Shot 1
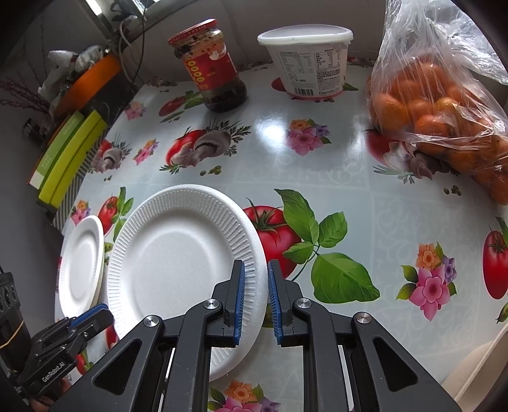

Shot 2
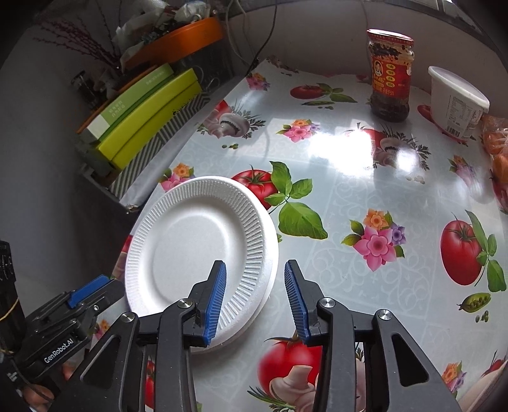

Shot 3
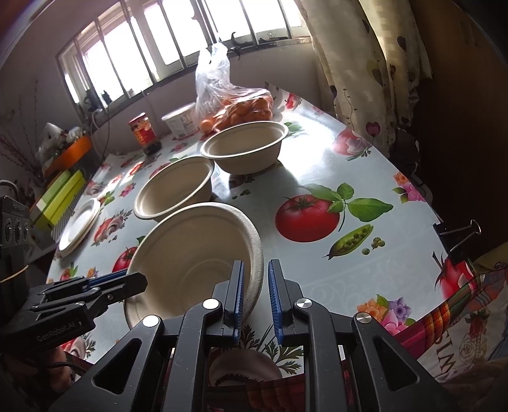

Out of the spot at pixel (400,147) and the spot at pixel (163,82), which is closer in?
Looking at the spot at pixel (400,147) and the spot at pixel (163,82), what sits nearer the lens is the spot at pixel (400,147).
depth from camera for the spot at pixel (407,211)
The spot at pixel (407,211) has a depth from the camera of 16.3 centimetres.
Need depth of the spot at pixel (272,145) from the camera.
The picture puts the spot at pixel (272,145) at a depth of 22.6 centimetres.
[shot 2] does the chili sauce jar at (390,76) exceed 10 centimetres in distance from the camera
yes
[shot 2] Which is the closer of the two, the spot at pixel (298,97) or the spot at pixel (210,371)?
Of the spot at pixel (298,97) and the spot at pixel (210,371), the camera is closer to the spot at pixel (210,371).
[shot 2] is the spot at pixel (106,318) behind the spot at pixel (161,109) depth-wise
no
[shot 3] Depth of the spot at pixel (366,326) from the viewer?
The scene depth at the spot at pixel (366,326) is 5.9 centimetres.
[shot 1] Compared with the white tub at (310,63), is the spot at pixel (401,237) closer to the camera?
yes
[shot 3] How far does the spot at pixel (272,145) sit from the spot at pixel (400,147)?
The straight-line distance between the spot at pixel (400,147) and the spot at pixel (272,145) is 54.9 centimetres.
